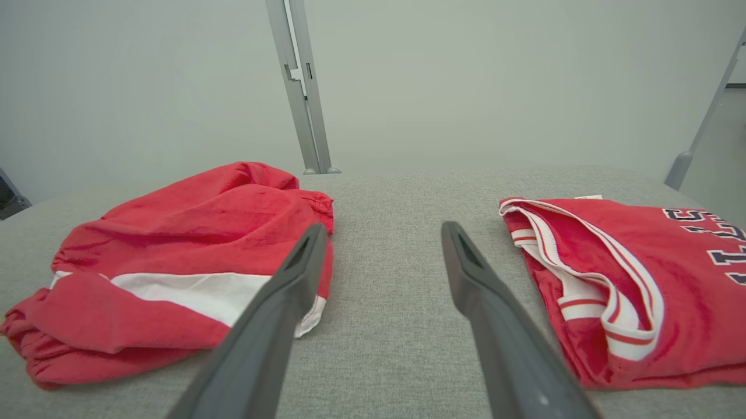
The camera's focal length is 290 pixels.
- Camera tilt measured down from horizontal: 34 deg
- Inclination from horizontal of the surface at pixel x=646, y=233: 10 deg
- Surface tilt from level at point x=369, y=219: 0 deg
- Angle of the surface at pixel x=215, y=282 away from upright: 35 deg
